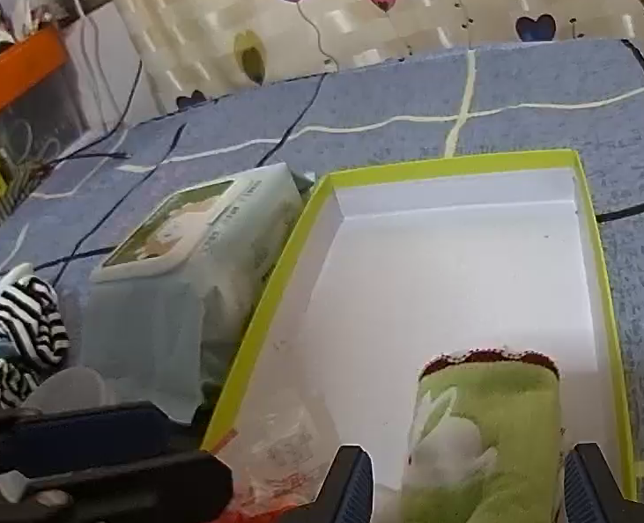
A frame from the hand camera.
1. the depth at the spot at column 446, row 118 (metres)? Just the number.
0.430
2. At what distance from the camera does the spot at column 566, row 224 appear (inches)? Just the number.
10.9
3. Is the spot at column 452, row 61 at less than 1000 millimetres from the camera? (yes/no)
Yes
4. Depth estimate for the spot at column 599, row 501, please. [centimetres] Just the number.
8.0
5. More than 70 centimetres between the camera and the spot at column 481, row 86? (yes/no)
No
